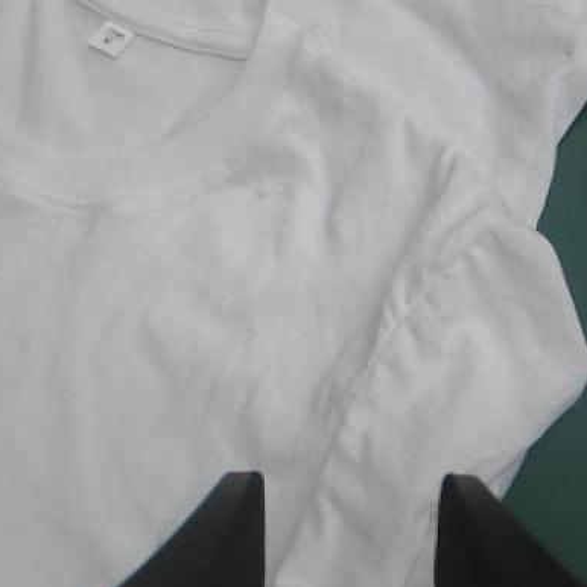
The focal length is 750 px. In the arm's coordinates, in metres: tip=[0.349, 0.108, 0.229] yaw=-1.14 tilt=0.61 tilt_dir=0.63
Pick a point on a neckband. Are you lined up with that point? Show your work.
Neckband: at (87, 189)
Spot straight below the gripper: (393, 519)
Error right in the image ≈ -0.127 m
Error up in the image ≈ 0.129 m
Image right, in the arm's axes = (cos(yaw), sin(yaw)) = (cos(-1.14), sin(-1.14)) = (0.418, -0.909)
Image up, in the arm's axes = (-sin(yaw), cos(yaw)) = (0.909, 0.418)
Move = error right * image right + error up * image up = -0.127 * (0.418, -0.909) + 0.129 * (0.909, 0.418) = (0.064, 0.169) m
New position = tip + move = (0.349, 0.108) + (0.064, 0.169) = (0.413, 0.277) m
Distance to move = sqrt(0.064^2 + 0.169^2) = 0.181 m
Lined up (within 0.02 m)? 0.181 >= 0.02, so no
